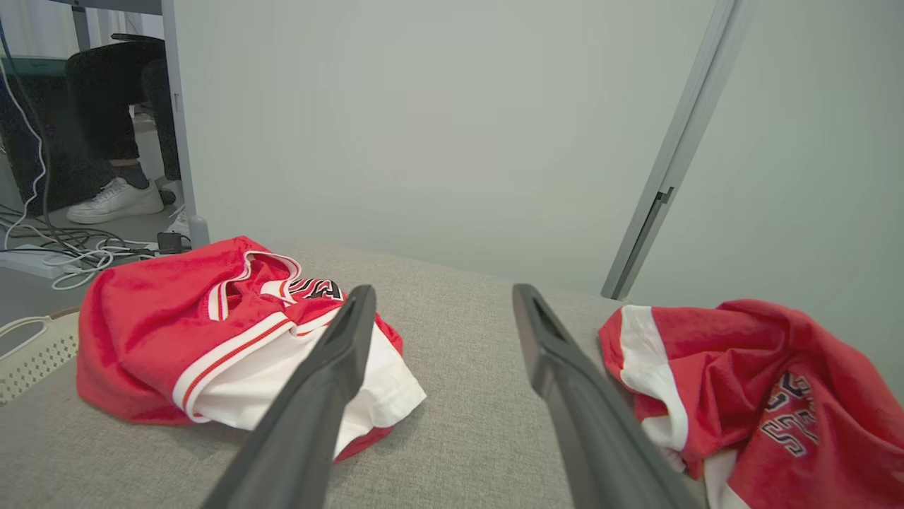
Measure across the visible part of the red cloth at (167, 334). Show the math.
Physical size ≈ 18.4 cm
Opposite edges: (88, 402), (267, 250)
Apparent size = √((267 - 88)² + (402 - 250)²) = 235 px
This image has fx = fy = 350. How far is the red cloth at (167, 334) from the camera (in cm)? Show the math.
Distance from the camera = focal length · physical size / apparent size = 350 · 18.4 / 235 = 27.4 cm
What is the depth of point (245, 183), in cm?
75.3
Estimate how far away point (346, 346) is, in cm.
8.1
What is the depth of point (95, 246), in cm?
108.0
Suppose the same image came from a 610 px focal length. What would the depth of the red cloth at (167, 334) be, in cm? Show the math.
Distance from the camera = focal length · physical size / apparent size = 610 · 18.4 / 235 = 47.8 cm
